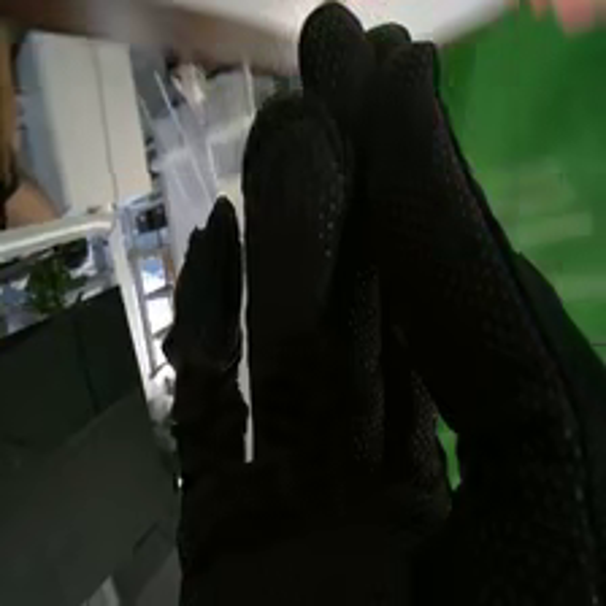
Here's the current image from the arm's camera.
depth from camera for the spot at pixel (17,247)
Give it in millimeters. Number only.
531
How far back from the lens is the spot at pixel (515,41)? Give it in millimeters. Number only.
979
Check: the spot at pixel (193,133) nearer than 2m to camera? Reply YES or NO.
NO
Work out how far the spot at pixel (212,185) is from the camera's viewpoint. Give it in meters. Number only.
2.780
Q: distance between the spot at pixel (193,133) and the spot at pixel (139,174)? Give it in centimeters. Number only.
88.6
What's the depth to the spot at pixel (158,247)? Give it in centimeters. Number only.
428.5
